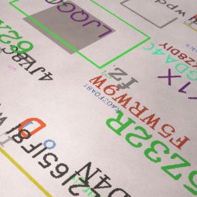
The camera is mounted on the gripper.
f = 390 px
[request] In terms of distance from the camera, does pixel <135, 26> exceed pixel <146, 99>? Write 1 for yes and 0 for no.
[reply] 1
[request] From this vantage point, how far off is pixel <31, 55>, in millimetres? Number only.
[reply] 248
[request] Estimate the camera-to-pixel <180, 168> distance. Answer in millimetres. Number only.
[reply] 205
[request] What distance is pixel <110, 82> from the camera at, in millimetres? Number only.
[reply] 244
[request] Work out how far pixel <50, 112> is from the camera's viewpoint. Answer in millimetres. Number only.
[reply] 216
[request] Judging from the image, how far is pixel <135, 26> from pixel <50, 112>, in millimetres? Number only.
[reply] 115
